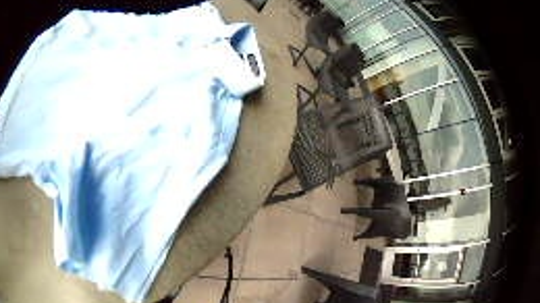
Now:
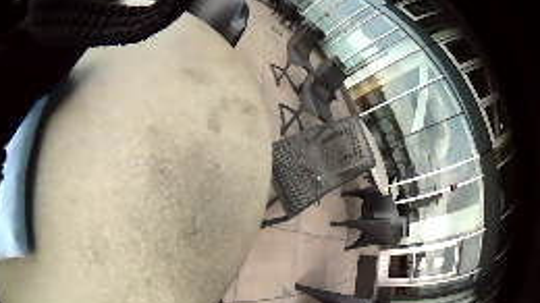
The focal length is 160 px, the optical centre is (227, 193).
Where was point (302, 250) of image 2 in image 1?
[311, 233]
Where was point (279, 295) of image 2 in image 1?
[285, 277]
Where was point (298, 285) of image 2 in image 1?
[304, 268]
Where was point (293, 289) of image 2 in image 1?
[299, 272]
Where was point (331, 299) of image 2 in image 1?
[337, 284]
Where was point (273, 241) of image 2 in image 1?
[282, 220]
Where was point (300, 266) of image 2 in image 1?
[307, 249]
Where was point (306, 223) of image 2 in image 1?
[317, 206]
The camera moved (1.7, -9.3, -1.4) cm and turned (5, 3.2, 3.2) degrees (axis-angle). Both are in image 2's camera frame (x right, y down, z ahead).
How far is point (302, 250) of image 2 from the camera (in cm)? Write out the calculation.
In image 1: (311, 233)
Lens distortion: too large to triangulate
Estimated depth ~ 140.3 cm
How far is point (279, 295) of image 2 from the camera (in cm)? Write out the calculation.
In image 1: (285, 277)
Lens distortion: too large to triangulate
Estimated depth ~ 119.3 cm
